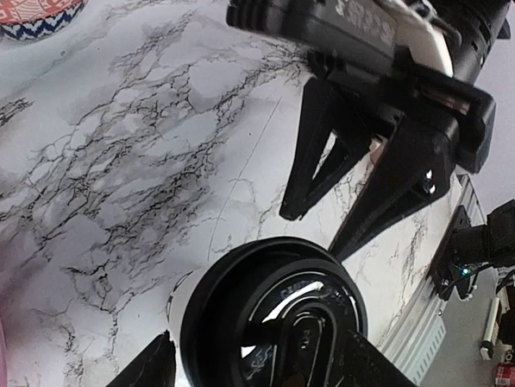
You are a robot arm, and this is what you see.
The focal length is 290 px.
Operator: How far should the hand move laterally to line up with the black lid seen at <272, 319>?
Robot: The off-center distance of the black lid seen at <272, 319> from the gripper centerline is 0.2 inches to the right.
Operator: Vertical offset of the black lid seen at <272, 319> w.r.t. gripper axis, end-effector frame.
Robot: Seen from the wrist camera, the black lid seen at <272, 319> sits off the gripper axis vertically, at 0.3 inches up.
Operator: how far ahead of the gripper tips is the black lid seen at <272, 319> along its axis
Robot: The black lid seen at <272, 319> lies ahead of the gripper tips, along the gripper axis, by 0.3 inches.
